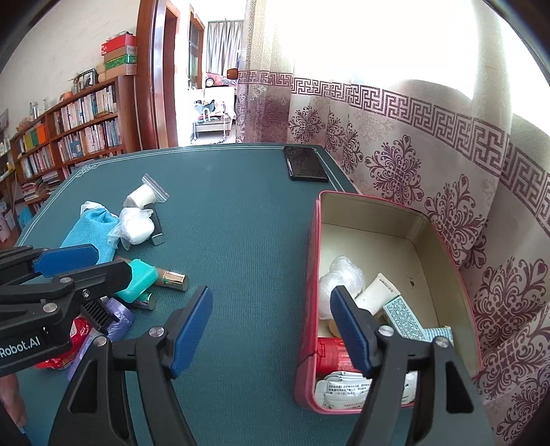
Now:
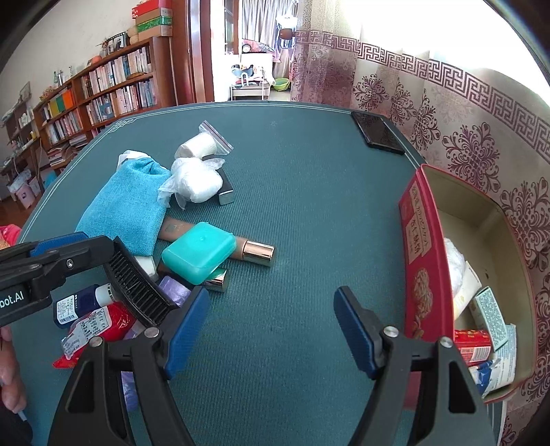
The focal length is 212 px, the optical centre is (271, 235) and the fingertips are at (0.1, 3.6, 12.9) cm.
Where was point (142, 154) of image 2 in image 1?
[98, 205]
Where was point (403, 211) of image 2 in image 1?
[308, 236]
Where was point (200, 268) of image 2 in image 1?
[131, 291]
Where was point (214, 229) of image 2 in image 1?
[142, 263]
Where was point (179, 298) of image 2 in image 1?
[118, 312]
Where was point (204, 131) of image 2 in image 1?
[145, 183]
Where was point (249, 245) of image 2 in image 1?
[167, 275]
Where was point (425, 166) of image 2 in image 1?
[325, 193]
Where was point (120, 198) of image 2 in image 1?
[81, 241]
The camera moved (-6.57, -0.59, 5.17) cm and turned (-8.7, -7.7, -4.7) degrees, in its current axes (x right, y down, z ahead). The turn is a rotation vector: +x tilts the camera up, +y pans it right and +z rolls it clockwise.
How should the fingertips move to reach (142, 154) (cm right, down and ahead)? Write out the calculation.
In image 1: (98, 205)
Lens distortion: too large to triangulate
Estimated depth: about 21.1 cm
Right of the camera: about -15.7 cm
Down from the camera: about -9.8 cm
From the fingertips = (right, down, depth) - fingertips = (-15.7, -9.8, 21.1) - (0.1, 3.6, 12.9) = (-15.8, -13.4, 8.2) cm
Would the fingertips close on that exact spot? no
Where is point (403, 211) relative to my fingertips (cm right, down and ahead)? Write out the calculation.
In image 1: (308, 236)
Lens distortion: too large to triangulate
Estimated depth: about 20.9 cm
Right of the camera: about 15.2 cm
Down from the camera: about -2.7 cm
From the fingertips = (right, down, depth) - fingertips = (15.2, -2.7, 20.9) - (0.1, 3.6, 12.9) = (15.1, -6.3, 8.0) cm
Would the fingertips close on that exact spot? no
